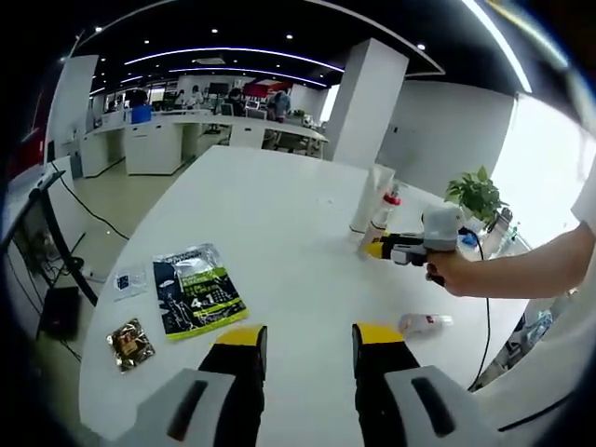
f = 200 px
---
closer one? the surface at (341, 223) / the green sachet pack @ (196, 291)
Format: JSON {"estimate": "green sachet pack @ (196, 291)"}
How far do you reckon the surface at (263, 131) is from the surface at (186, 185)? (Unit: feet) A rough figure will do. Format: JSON {"estimate_ft": 6}
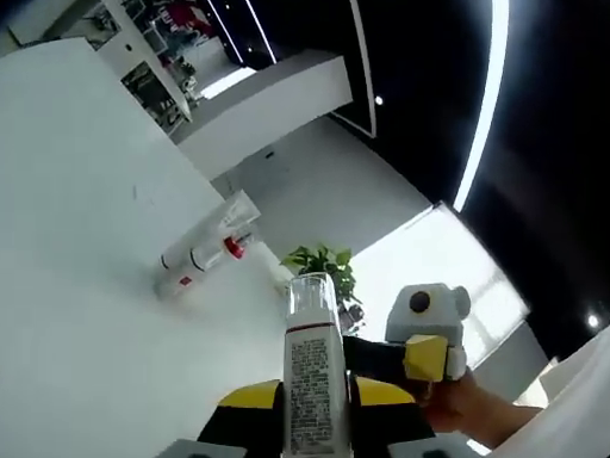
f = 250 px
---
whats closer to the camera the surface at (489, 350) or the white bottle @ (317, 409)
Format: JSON {"estimate": "white bottle @ (317, 409)"}
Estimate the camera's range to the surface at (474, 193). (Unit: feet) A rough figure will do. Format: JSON {"estimate_ft": 8}
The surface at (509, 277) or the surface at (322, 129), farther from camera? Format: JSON {"estimate": "surface at (322, 129)"}
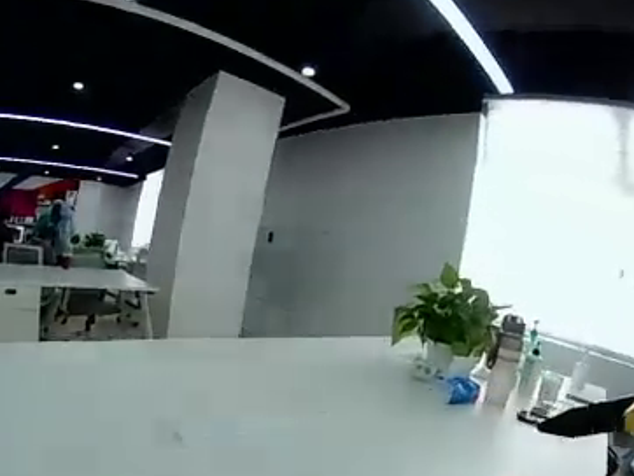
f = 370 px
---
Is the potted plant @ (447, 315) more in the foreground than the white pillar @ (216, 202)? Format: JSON {"estimate": true}
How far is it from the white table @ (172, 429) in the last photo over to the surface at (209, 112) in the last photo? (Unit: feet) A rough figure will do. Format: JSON {"estimate_ft": 9}
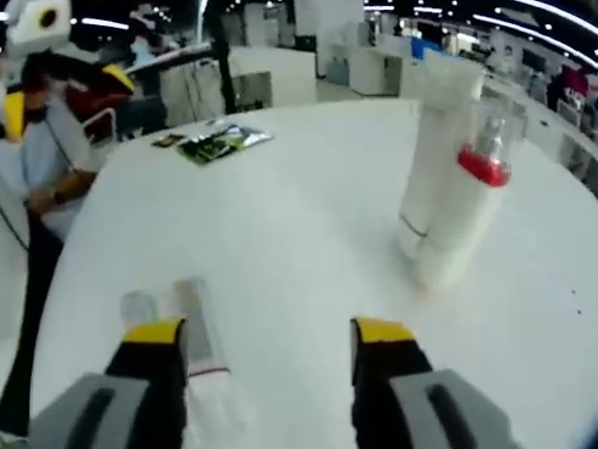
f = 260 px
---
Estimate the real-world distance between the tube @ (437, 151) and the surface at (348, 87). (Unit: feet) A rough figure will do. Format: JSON {"estimate_ft": 13}
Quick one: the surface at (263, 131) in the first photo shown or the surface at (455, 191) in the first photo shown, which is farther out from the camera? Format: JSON {"estimate": "surface at (263, 131) in the first photo shown"}
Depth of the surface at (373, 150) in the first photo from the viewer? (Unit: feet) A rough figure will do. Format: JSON {"estimate_ft": 9}
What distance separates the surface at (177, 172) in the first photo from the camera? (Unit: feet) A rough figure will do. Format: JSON {"estimate_ft": 7}
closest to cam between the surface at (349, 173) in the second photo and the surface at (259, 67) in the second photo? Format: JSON {"estimate": "surface at (349, 173) in the second photo"}
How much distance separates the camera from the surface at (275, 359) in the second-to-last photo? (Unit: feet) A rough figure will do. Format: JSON {"estimate_ft": 3}
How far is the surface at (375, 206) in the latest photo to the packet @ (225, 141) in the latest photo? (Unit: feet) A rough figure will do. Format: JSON {"estimate_ft": 1}
